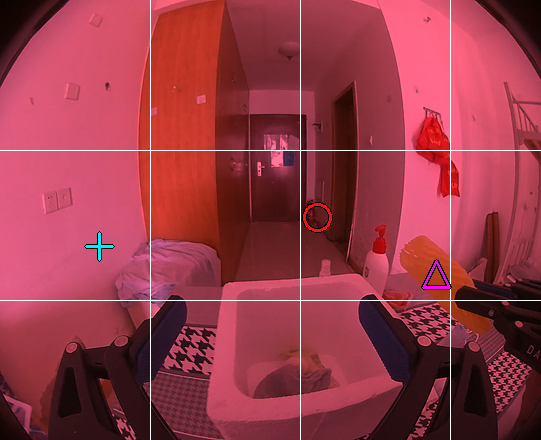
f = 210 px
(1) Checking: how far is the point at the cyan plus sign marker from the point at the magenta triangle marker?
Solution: Approximately 50.6 inches.
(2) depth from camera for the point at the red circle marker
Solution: Approximately 142.4 inches.
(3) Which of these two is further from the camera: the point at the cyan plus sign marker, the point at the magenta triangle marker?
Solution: The point at the cyan plus sign marker.
